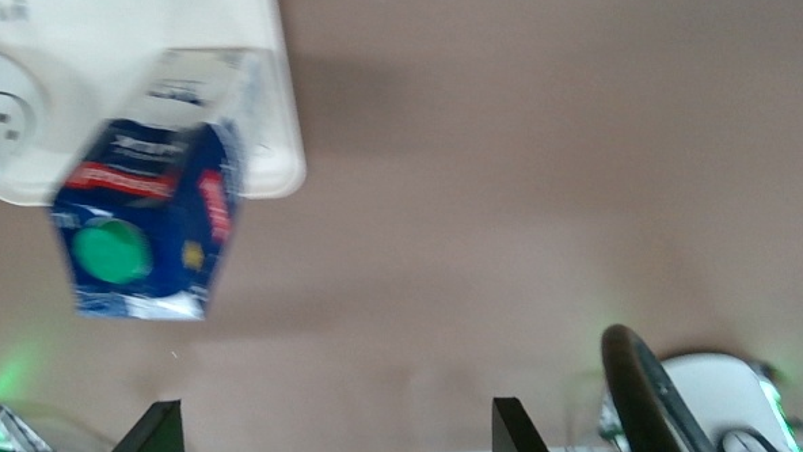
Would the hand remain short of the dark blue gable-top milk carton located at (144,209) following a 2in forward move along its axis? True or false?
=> True
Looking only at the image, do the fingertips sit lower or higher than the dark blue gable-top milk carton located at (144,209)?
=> Lower
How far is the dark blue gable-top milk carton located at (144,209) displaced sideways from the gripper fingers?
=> Left by 3.9in
